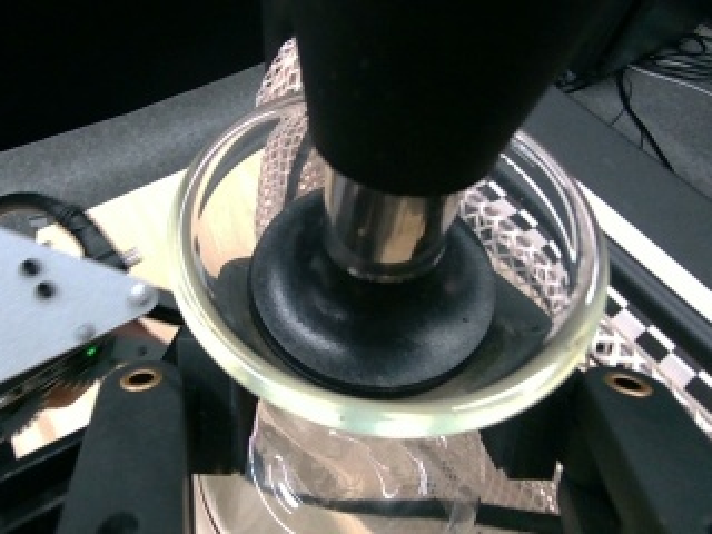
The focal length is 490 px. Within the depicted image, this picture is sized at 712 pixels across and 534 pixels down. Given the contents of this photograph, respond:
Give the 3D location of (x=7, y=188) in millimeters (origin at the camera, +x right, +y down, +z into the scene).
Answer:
(-940, -214, 1216)

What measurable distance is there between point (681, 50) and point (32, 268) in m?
2.183

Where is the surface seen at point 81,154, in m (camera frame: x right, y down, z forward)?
(-0.780, -0.320, 1.301)

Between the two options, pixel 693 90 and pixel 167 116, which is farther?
pixel 693 90

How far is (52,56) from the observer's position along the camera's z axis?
108.3 cm

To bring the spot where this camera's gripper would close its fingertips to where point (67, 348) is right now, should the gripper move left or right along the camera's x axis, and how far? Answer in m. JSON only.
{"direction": "left", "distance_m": 0.074}

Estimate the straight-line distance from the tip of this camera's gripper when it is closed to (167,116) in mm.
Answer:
1405

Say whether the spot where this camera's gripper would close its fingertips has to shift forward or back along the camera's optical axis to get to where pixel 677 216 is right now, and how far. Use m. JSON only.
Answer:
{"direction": "forward", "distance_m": 0.076}

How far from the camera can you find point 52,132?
4.082ft

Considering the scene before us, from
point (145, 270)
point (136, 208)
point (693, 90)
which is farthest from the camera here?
point (693, 90)

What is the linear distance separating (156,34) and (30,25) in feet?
0.918

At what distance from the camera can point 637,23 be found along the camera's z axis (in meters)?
1.423

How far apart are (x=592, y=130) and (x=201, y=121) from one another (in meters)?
1.276

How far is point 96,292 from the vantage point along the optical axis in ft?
0.414

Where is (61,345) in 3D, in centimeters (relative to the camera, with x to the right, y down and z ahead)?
(-7.7, 2.1, 12.0)

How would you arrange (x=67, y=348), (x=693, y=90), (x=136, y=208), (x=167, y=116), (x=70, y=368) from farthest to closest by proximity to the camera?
(x=693, y=90)
(x=167, y=116)
(x=136, y=208)
(x=70, y=368)
(x=67, y=348)

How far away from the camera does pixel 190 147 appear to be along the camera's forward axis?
4.222 ft

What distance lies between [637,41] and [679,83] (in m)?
0.271

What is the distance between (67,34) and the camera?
105.7cm

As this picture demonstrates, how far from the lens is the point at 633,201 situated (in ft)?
0.629

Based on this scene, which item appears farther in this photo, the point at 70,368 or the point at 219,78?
the point at 219,78

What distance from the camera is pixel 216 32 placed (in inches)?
48.70

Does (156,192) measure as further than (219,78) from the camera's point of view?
No

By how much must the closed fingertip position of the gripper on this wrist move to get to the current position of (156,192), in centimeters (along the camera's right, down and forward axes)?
(-23.4, -9.5, 43.9)

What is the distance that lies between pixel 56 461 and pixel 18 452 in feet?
1.393

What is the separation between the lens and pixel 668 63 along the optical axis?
1.728m

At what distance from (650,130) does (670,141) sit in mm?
62
